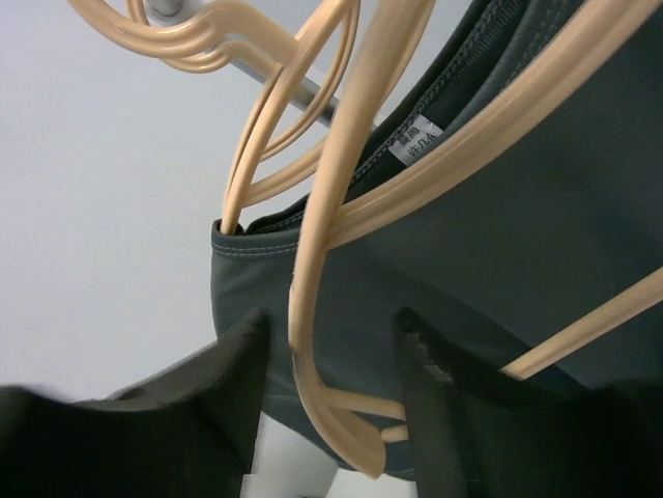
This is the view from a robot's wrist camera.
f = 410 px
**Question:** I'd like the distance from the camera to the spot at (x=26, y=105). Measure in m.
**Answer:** 0.605 m

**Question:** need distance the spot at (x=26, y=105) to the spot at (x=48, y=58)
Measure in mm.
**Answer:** 78 mm

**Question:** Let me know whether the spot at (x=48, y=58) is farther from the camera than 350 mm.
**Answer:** yes

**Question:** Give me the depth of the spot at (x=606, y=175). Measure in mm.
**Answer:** 167 mm

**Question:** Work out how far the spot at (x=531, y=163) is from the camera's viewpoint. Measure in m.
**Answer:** 0.160 m

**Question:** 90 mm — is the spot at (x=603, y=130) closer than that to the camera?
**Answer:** no

